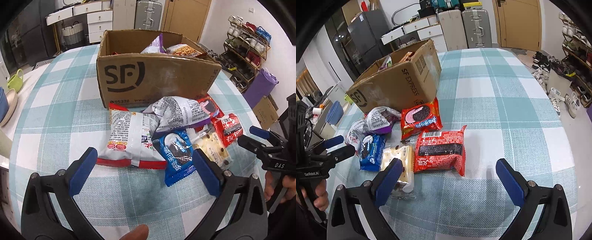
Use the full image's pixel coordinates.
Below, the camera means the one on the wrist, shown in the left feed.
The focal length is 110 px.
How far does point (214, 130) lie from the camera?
0.218 metres

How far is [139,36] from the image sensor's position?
269 millimetres

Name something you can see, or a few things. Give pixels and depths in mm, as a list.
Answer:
- blue cookie pack (177, 153): 170 mm
- cardboard box (157, 78): 190 mm
- white noodle bag (129, 138): 148 mm

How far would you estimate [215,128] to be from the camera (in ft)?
0.725

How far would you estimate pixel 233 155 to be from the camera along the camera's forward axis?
8.30 inches

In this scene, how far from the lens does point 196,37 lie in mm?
2192

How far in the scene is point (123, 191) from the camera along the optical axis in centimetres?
15.3

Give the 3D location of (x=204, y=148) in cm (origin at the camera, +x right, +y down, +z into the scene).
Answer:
(11.5, 6.3, 19.3)

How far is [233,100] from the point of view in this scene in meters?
0.331

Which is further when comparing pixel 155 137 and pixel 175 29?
pixel 175 29

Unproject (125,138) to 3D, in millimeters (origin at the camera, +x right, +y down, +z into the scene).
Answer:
(-26, 30, 148)

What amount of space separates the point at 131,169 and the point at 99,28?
6.921 feet

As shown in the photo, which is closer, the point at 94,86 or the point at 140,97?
the point at 140,97

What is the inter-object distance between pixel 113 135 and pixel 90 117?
0.351 feet

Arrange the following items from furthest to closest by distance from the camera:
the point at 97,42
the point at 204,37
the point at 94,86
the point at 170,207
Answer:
the point at 204,37, the point at 97,42, the point at 94,86, the point at 170,207

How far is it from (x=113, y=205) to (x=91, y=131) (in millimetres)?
145

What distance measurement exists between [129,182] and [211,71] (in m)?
0.262

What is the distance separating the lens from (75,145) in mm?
184
